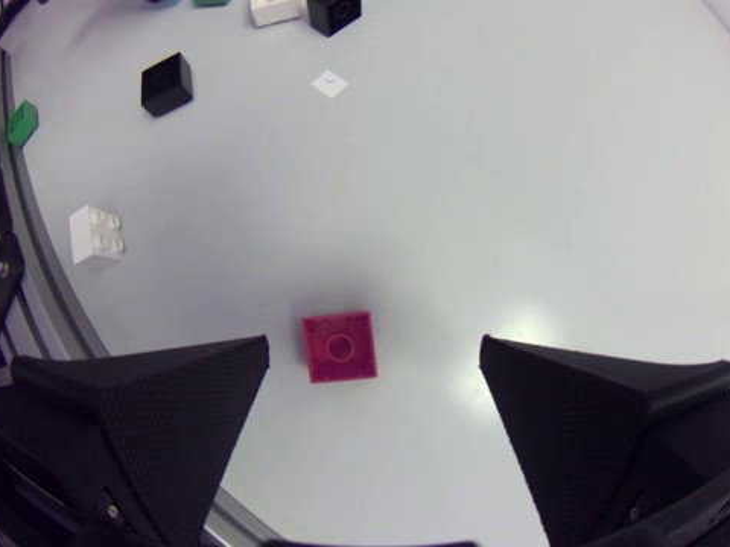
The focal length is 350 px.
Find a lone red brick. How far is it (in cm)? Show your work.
Position in the image: (339, 345)
Opposite edges: (306, 351), (372, 344)
Size in the image = √((372 - 306)² + (351 - 344)²) = 66 px
Actual size ≈ 3.2 cm
Distance from the camera = focal length × actual size / size in the image = 350 × 3.2 / 66 = 17.0 cm
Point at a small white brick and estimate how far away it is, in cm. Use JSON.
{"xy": [98, 237], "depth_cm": 15.2}
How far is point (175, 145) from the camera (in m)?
0.19
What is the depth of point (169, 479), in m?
0.05
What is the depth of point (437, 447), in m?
0.17
